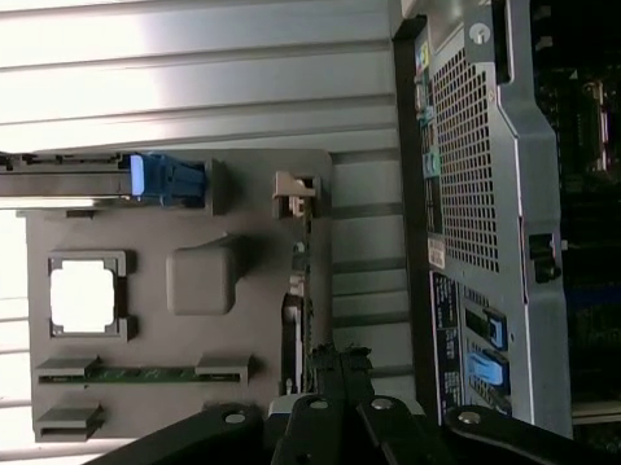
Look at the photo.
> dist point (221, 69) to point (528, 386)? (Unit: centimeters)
28.4
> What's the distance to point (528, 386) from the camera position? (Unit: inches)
8.3
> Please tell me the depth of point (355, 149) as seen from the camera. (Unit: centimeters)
36.9
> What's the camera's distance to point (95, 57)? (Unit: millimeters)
364
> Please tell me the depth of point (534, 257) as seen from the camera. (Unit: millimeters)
204
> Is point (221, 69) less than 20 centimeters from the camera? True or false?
false
